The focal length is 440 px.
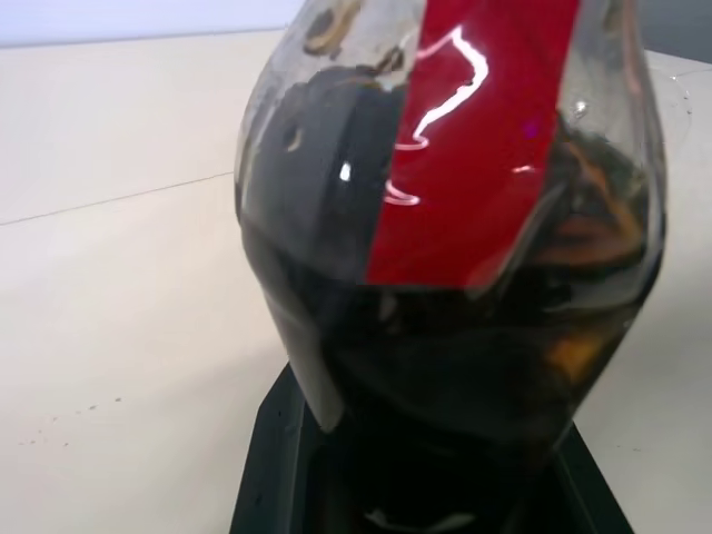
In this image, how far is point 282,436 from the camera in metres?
0.06

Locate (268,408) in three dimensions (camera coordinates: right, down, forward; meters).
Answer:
(-0.013, 0.021, 0.067)

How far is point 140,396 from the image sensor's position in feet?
0.52

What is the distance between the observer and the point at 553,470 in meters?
0.06

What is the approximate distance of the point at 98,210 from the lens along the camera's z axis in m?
0.26

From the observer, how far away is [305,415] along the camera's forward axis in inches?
2.53

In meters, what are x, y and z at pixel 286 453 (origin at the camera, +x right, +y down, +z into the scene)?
(-0.009, 0.025, 0.059)

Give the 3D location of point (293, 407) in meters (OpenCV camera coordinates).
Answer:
(-0.009, 0.021, 0.066)

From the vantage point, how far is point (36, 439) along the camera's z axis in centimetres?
14.5

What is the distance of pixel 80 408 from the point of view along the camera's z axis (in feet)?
0.51

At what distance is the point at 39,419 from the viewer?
0.15 m

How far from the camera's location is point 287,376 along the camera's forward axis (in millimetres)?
72
